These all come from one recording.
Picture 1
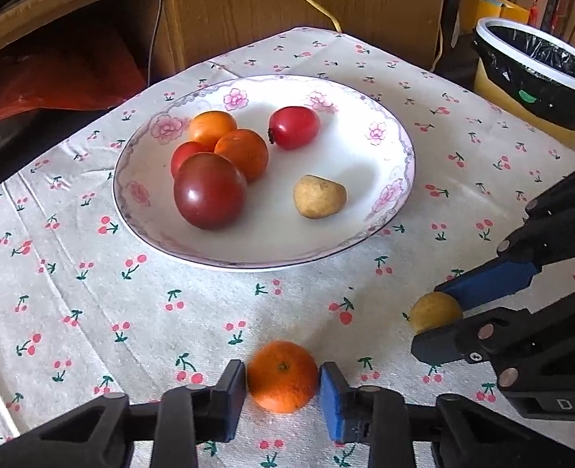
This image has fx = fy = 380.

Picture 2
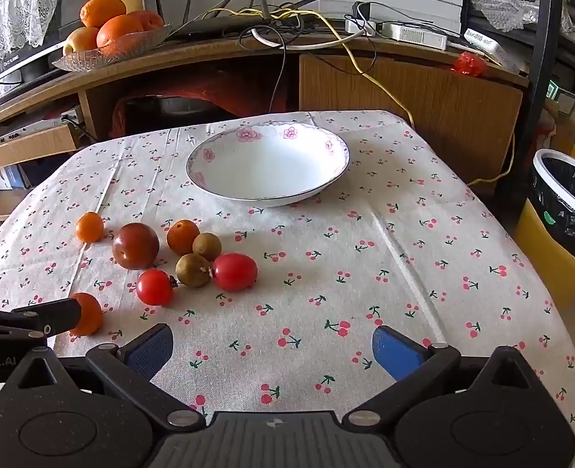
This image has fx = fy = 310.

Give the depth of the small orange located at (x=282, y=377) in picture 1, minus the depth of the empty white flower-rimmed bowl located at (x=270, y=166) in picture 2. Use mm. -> -228 mm
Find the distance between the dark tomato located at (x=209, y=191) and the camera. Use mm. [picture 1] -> roughly 189 mm
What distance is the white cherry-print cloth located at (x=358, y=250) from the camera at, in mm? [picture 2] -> roughly 267 mm
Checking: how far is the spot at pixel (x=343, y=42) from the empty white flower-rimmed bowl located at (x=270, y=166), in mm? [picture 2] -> roughly 252 mm
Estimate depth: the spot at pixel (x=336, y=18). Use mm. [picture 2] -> roughly 640 mm
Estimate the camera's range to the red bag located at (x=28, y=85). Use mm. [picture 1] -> roughly 297 mm
